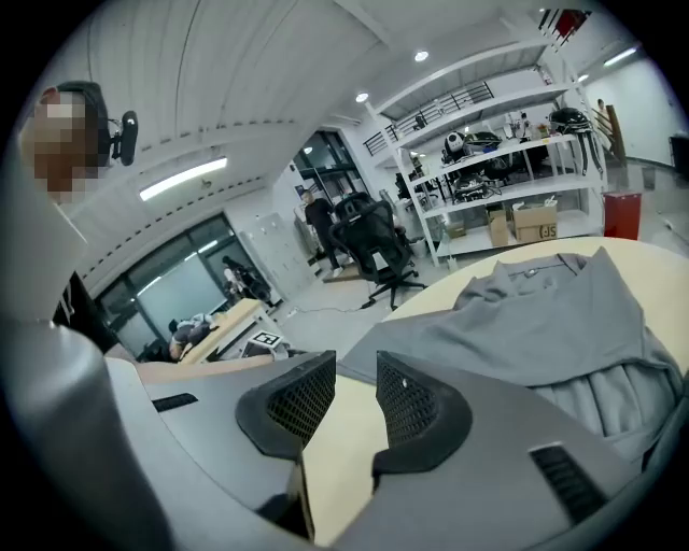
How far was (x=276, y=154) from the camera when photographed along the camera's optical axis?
2678mm

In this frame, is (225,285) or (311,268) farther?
(311,268)

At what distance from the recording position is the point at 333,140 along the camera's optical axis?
574.6cm

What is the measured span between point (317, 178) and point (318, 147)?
4.987 feet

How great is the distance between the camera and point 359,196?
3.783 feet

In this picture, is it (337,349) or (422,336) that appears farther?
(337,349)

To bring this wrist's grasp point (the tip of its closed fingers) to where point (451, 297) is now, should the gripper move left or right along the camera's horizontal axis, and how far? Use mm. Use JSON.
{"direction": "right", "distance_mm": 229}

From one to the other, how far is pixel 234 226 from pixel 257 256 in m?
0.945

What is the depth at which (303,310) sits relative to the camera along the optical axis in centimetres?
261.5

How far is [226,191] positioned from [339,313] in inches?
140.37

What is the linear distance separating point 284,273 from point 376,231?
259.0 cm

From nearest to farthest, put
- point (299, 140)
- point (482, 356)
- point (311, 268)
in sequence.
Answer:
point (482, 356)
point (299, 140)
point (311, 268)

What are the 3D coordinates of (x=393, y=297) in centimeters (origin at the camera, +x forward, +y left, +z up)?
(160.7, -40.7, -22.5)

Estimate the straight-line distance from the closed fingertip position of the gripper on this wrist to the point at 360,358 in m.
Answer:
0.241

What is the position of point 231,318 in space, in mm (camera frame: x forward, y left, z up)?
(1306, 1143, -404)

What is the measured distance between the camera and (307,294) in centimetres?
316.8

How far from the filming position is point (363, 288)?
7.521 feet

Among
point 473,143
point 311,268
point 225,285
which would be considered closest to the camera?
point 473,143

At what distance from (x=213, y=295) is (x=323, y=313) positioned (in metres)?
2.639

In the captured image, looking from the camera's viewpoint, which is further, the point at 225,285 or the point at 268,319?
the point at 225,285

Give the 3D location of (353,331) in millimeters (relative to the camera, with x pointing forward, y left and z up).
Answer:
(1591, -5, -573)

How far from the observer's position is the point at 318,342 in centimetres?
170.6

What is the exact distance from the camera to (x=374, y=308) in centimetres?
176.9

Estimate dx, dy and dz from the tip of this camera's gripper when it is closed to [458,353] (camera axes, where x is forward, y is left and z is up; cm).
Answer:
(10.5, -16.8, -6.7)

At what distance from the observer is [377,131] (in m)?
5.907

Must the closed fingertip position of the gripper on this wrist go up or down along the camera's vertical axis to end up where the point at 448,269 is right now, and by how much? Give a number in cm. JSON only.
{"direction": "up", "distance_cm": 11.8}

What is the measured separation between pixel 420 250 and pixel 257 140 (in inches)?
122.96
